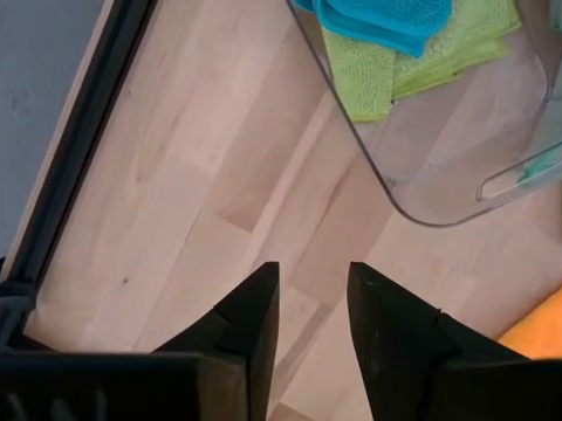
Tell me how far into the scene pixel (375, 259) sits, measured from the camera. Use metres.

Roughly 0.314 metres.

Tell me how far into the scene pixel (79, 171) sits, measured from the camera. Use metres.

Roughly 0.304 metres.

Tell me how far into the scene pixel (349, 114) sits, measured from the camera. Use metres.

Roughly 0.280 metres.

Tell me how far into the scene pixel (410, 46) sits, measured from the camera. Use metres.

Roughly 0.249 metres.

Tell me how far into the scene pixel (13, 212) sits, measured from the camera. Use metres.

Roughly 1.137 metres.

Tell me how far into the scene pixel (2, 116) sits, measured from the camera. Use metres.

Roughly 1.069 metres.

